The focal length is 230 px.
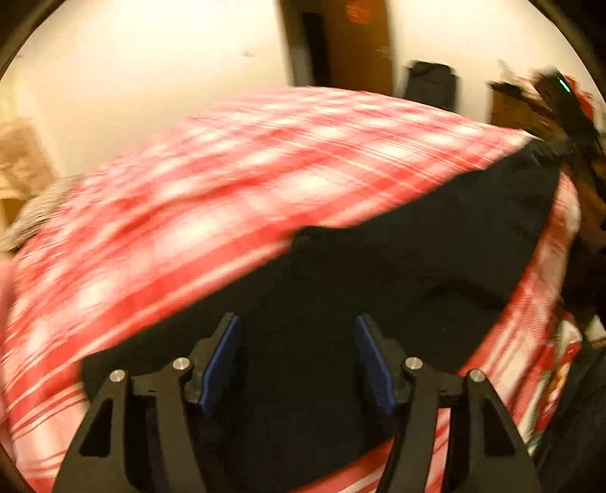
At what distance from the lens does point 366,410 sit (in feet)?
0.354

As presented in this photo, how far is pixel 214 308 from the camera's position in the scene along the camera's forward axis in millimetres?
161

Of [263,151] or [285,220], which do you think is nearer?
[285,220]

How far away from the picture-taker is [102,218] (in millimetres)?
358

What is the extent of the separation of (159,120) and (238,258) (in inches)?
85.22

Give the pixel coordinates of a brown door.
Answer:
(356, 42)

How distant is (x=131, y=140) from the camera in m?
1.480

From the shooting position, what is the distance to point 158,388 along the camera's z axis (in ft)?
0.190

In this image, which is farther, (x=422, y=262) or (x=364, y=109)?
(x=364, y=109)

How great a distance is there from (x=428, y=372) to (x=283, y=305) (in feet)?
0.364

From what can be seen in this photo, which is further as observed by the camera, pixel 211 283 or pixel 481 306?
pixel 211 283

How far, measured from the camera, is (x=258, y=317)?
15.6 cm

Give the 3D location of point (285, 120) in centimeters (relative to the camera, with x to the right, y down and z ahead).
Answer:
(-2.9, -37.8, 55.4)

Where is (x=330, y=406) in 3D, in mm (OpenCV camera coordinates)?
(20, 85, 113)

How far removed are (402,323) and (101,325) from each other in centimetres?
29.1

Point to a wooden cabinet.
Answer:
(519, 110)

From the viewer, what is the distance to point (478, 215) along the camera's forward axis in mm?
199

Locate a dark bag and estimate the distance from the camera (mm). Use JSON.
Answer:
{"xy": [432, 83], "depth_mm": 1437}

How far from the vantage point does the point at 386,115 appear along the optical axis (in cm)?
53.3

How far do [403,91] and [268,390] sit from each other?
2.660 m
